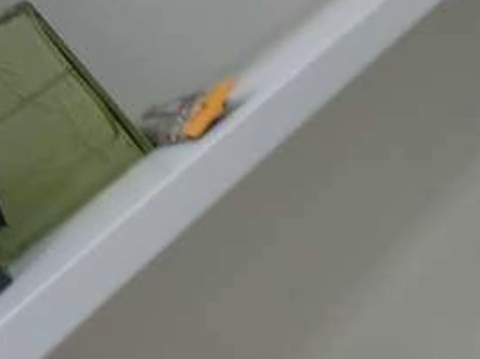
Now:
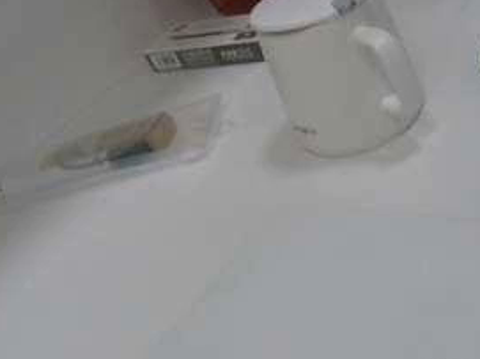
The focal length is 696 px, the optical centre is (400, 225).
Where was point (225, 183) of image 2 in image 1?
out of view
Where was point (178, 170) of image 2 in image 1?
out of view
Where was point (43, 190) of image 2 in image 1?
out of view
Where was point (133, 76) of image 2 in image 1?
out of view
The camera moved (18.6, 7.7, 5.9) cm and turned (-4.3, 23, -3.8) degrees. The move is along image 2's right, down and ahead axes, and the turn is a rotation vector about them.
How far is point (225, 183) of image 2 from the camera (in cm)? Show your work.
Same point in image 1: out of view, so can't triangulate
Depth by eye ~ 48.1 cm
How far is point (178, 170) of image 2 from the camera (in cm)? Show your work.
Same point in image 1: out of view, so can't triangulate
Depth by eye ~ 51.6 cm
